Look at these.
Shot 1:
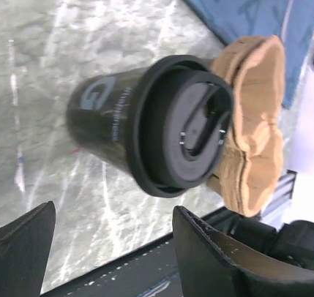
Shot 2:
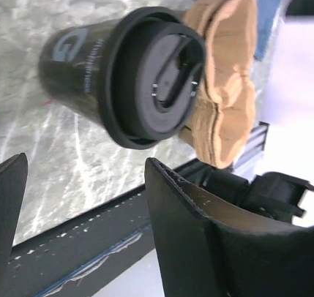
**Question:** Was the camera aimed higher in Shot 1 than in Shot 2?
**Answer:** Yes.

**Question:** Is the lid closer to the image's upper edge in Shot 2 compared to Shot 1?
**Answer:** Yes.

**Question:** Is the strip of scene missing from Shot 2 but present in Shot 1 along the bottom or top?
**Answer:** Top.

